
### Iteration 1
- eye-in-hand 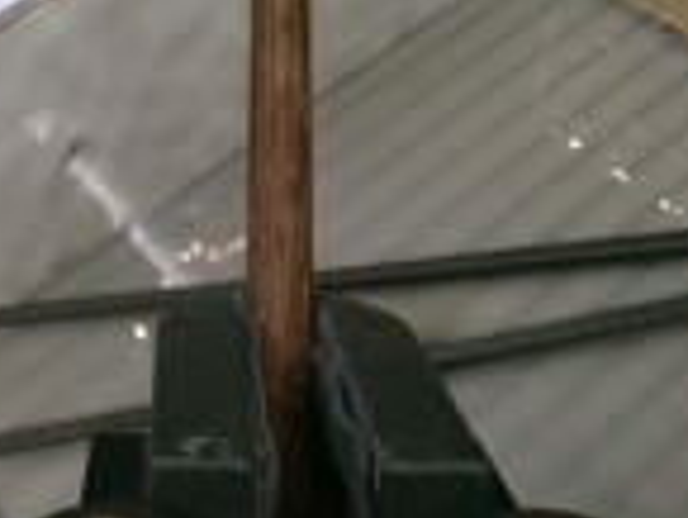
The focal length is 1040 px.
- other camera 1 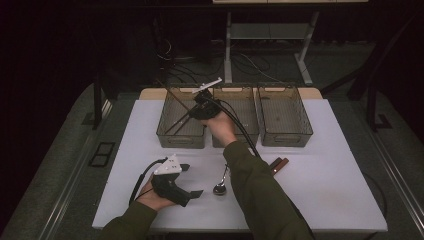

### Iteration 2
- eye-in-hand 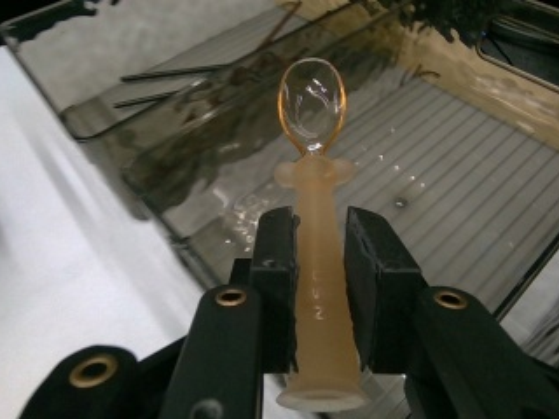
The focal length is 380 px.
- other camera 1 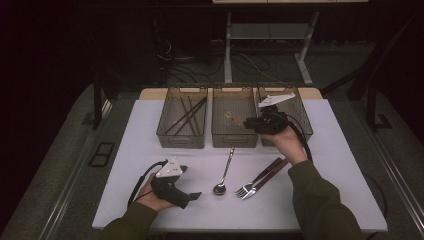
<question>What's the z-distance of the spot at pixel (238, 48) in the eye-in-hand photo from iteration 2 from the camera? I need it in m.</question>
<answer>0.352</answer>
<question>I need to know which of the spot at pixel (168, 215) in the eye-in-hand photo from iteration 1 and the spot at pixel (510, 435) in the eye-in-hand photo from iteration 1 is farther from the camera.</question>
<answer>spot at pixel (168, 215) in the eye-in-hand photo from iteration 1</answer>
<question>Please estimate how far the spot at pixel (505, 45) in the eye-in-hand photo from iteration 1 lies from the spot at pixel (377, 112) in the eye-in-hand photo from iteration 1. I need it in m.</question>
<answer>0.040</answer>
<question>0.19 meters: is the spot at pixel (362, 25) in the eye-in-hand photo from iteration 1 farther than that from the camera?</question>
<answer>yes</answer>
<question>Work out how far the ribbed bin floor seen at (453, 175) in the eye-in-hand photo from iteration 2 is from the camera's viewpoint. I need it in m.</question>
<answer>0.251</answer>
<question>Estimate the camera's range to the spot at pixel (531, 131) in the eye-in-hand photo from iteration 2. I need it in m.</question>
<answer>0.266</answer>
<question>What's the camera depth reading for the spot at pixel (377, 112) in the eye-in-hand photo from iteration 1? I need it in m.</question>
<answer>0.269</answer>
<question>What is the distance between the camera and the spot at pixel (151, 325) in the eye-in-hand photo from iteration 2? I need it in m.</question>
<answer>0.209</answer>
